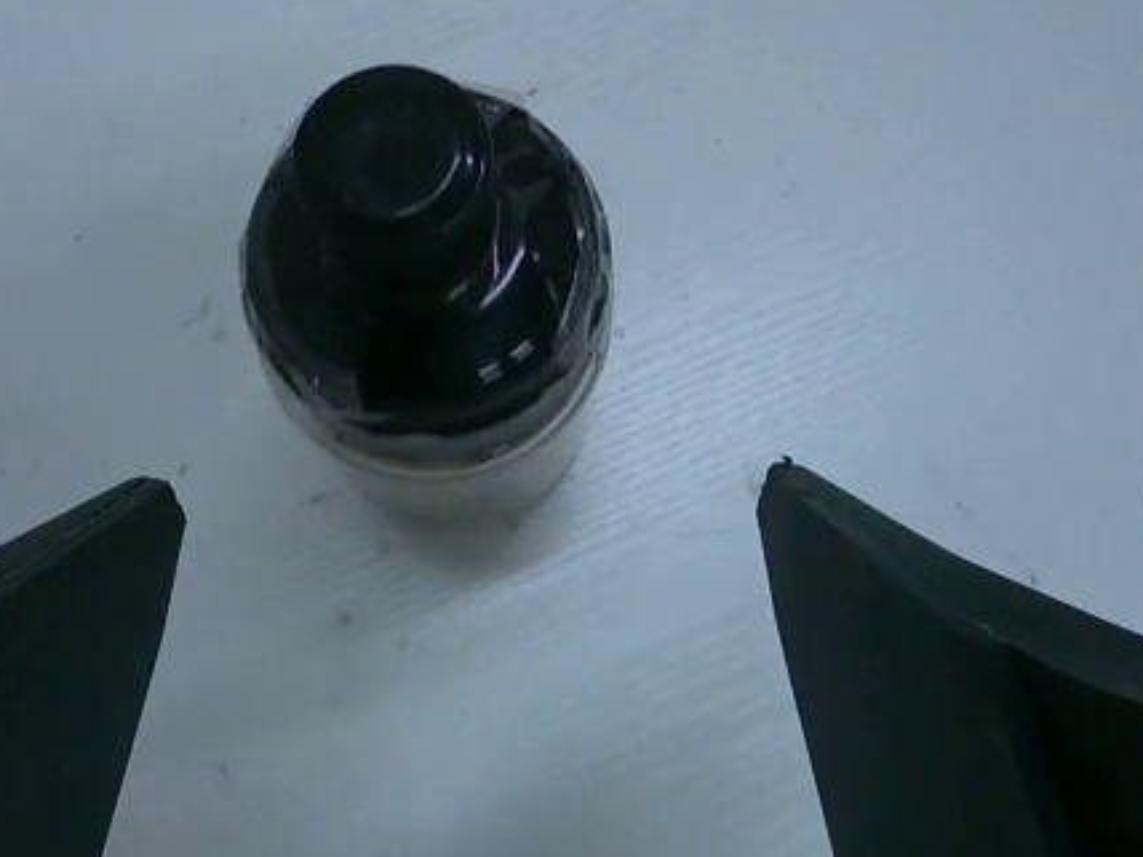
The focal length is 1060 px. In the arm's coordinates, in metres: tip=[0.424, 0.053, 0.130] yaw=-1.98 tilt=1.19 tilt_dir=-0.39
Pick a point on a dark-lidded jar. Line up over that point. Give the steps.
Dark-lidded jar: at (428, 230)
Where the gripper would land: (506, 581)
Error right in the picture: about -0.002 m
Error up in the picture: about 0.027 m
Picture right, in the arm's axes = (cos(yaw), sin(yaw)) = (cos(-1.98), sin(-1.98)) = (-0.398, -0.917)
Picture up, in the arm's axes = (-sin(yaw), cos(yaw)) = (0.917, -0.398)
Move = error right * picture right + error up * picture up = -0.002 * (-0.398, -0.917) + 0.027 * (0.917, -0.398) = (0.026, -0.009) m
Target = tip + move = (0.424, 0.053) + (0.026, -0.009) = (0.450, 0.044) m
Length of the move = sqrt(0.026^2 + (-0.009)^2) = 0.028 m
Lined up to begin with (within 0.02 m)? 0.028 >= 0.02, so no
